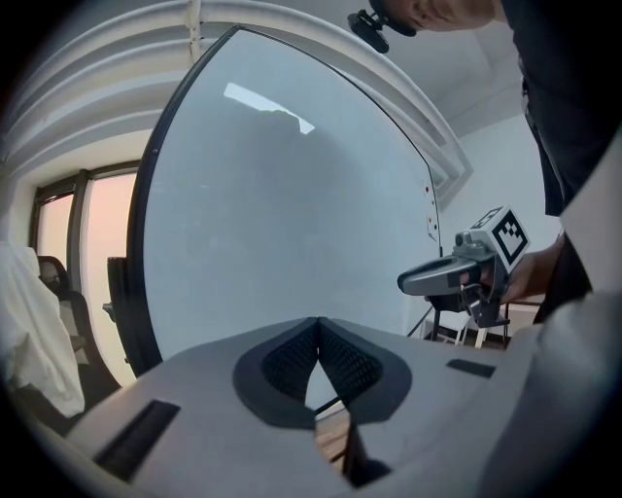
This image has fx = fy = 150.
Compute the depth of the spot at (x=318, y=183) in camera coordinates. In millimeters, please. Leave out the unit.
230
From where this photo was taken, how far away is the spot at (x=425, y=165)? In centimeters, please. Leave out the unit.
73.1
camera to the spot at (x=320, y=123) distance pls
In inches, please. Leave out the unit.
9.5
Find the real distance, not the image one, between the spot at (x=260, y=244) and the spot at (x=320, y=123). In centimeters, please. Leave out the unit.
26.7
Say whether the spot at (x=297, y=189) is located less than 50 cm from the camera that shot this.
yes
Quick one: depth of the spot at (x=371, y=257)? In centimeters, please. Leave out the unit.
30.4
